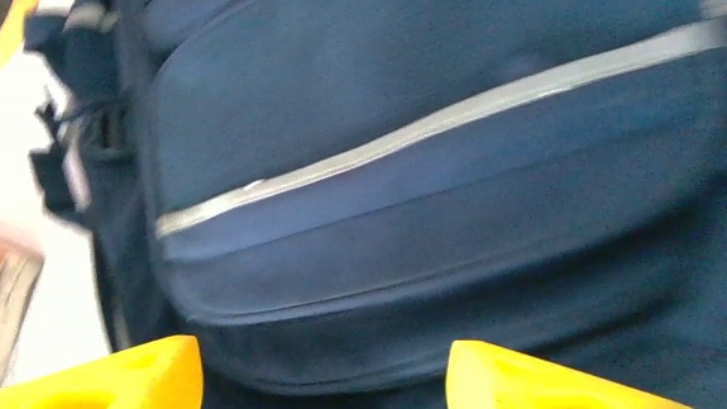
Question: Suppose another picture is butted against this photo's right edge. Is the zip @ (680, 42) nearer that shared border than the opposite edge?
Answer: yes

Question: For the zip @ (680, 42) to stay on its side of the gripper but get farther away, must it move right or left in the camera's view?
Answer: right

